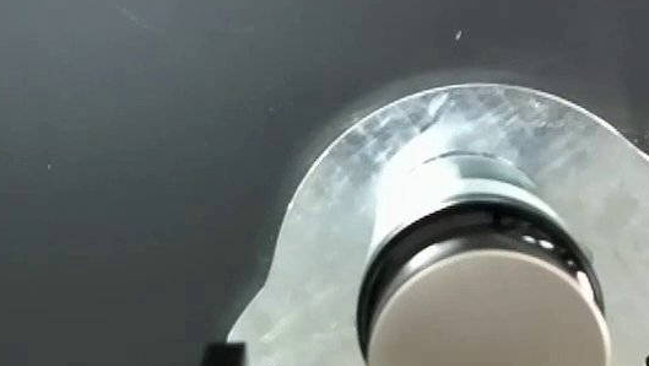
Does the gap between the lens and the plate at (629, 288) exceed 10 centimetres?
yes

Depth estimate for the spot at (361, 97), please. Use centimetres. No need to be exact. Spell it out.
thirty-three centimetres

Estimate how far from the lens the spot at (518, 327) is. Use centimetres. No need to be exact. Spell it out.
twenty centimetres

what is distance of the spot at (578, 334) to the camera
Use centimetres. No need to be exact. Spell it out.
twenty centimetres

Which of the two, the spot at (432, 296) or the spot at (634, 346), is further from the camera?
the spot at (634, 346)

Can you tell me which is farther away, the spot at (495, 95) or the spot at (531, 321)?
the spot at (495, 95)

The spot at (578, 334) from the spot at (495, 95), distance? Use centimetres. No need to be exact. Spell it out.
thirteen centimetres

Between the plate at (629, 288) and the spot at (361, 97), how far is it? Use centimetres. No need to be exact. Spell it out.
twelve centimetres

